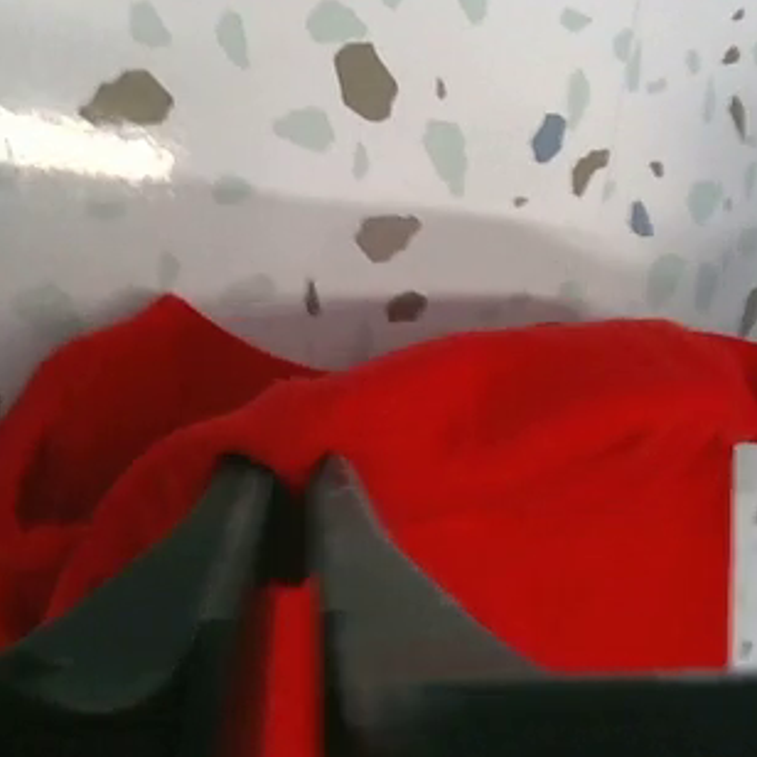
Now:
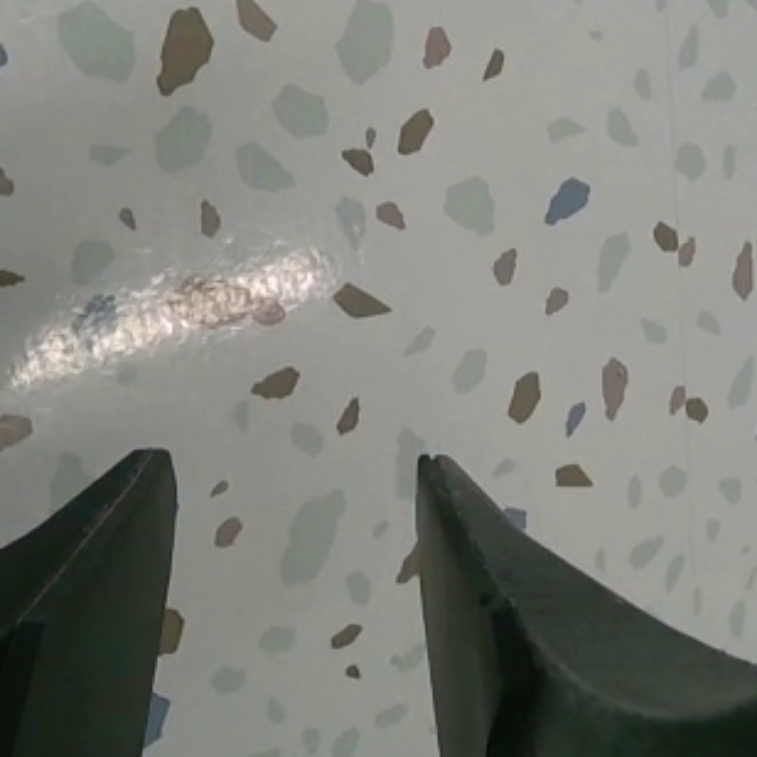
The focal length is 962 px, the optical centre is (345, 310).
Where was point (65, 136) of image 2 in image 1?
out of view
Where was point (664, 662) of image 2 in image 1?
on the gripper
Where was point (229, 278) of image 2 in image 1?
out of view
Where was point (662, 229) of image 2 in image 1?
out of view
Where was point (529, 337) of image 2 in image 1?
out of view
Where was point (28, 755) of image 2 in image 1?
on the gripper
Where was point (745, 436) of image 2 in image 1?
out of view
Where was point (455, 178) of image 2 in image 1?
out of view
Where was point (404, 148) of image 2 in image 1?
out of view
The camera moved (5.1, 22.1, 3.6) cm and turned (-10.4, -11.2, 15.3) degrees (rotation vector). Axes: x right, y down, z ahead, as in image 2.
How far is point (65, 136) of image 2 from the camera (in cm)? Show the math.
Match in image 1: out of view, so can't triangulate
Estimated depth: about 20.6 cm
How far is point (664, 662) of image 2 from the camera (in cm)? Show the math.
Match in image 1: it moves with the camera, so can't triangulate
Estimated depth: about 7.1 cm
